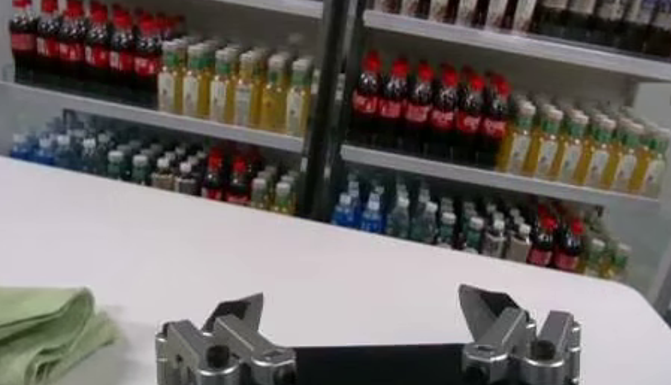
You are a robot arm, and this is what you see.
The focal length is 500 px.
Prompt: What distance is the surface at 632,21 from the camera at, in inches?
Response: 48.7 inches.

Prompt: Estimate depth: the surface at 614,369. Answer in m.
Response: 0.462 metres.

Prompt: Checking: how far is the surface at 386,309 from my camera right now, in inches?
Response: 19.7 inches.

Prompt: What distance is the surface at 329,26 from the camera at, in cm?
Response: 120.2 centimetres.

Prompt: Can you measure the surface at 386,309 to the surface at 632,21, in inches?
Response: 45.9 inches.

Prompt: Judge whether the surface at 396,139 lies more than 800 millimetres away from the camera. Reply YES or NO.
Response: YES.

